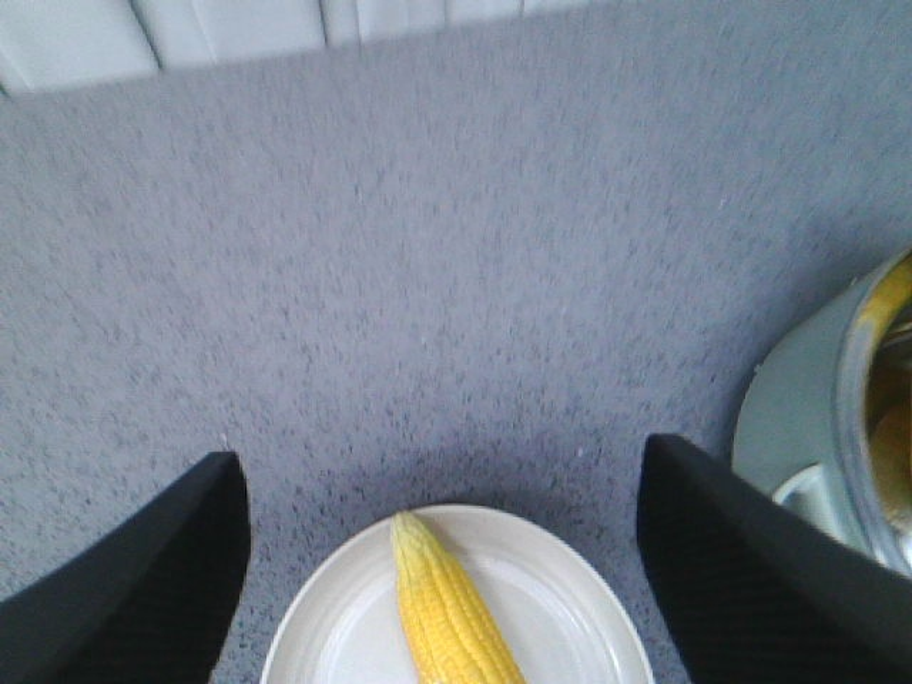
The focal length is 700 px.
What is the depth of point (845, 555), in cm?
8.0
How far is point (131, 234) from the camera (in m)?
0.496
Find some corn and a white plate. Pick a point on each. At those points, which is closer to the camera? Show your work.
Corn: pixel (458, 647), depth ≈ 34.2 cm
White plate: pixel (565, 623), depth ≈ 37.8 cm
Compare the depths: 34.2 < 37.8
Closer to the camera: corn
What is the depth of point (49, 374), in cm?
45.4
